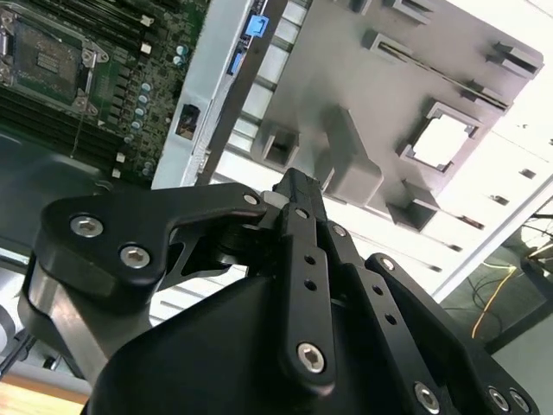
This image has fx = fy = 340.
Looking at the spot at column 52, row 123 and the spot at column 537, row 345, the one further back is the spot at column 537, row 345.
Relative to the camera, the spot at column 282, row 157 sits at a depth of 344 millimeters.
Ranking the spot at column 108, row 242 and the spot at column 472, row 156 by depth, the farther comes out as the spot at column 472, row 156.
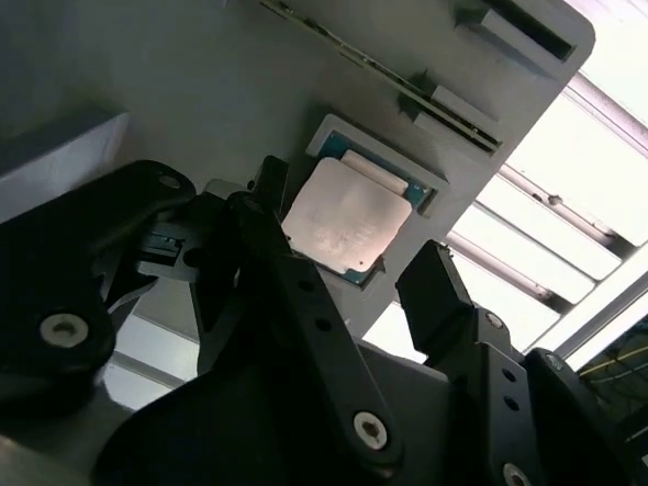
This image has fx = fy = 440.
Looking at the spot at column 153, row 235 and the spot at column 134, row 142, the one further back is the spot at column 134, row 142.
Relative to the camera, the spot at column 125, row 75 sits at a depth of 164 millimeters.
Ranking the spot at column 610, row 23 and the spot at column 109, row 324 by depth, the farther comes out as the spot at column 610, row 23.
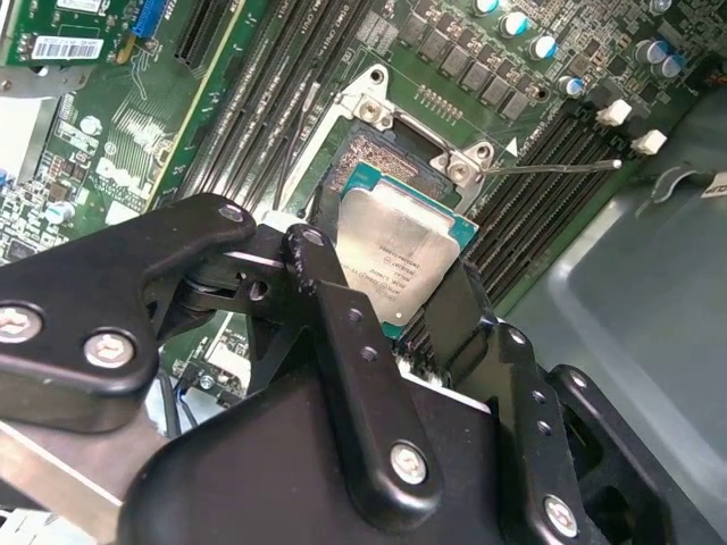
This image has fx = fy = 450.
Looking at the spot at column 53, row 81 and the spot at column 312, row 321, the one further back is the spot at column 53, row 81.
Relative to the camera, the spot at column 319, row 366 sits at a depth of 79 millimeters.
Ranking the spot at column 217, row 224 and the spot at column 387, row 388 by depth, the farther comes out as the spot at column 217, row 224.
